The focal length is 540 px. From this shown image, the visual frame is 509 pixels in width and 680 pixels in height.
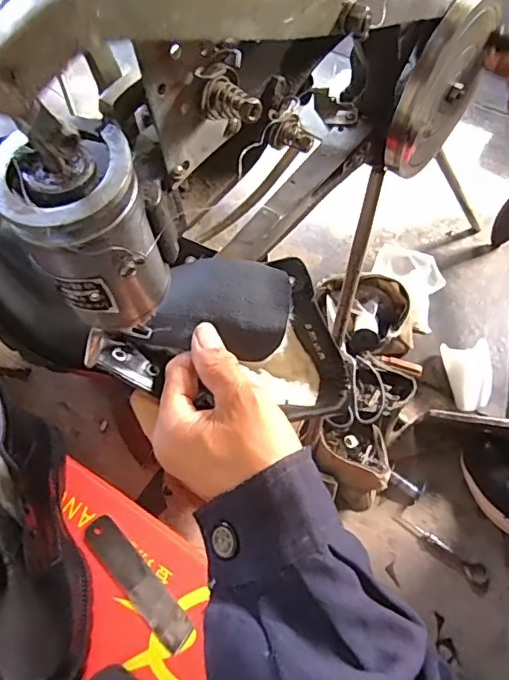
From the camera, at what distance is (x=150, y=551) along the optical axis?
0.625m

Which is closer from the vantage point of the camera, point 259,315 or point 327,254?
point 259,315

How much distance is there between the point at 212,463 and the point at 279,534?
2.13 inches

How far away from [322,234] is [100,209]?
30.59 inches

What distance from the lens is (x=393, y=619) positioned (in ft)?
0.929

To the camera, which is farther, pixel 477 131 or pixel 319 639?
pixel 477 131

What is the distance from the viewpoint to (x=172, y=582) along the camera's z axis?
0.609 m

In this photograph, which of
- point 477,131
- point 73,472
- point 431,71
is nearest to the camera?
point 431,71

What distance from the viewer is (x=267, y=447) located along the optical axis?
0.314 metres

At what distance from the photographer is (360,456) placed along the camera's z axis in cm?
72.3

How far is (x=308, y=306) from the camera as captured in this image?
0.431m

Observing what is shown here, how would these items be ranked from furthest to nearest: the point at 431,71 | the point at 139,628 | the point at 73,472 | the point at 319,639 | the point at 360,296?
the point at 360,296, the point at 73,472, the point at 139,628, the point at 431,71, the point at 319,639

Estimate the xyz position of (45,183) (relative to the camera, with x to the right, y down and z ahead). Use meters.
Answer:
(-0.085, -0.065, 0.221)

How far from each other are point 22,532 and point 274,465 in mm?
332

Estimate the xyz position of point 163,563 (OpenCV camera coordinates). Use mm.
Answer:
(-96, 239, 619)

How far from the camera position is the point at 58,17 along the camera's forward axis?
0.158m

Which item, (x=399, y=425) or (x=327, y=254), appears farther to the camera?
(x=327, y=254)

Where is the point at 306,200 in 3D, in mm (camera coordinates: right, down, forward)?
(44, -117, 435)

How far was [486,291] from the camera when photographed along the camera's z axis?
0.881 m

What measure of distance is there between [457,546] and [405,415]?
0.183m

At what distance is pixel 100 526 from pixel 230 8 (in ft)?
1.854

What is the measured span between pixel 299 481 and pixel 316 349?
152mm

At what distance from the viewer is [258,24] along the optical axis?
231 mm
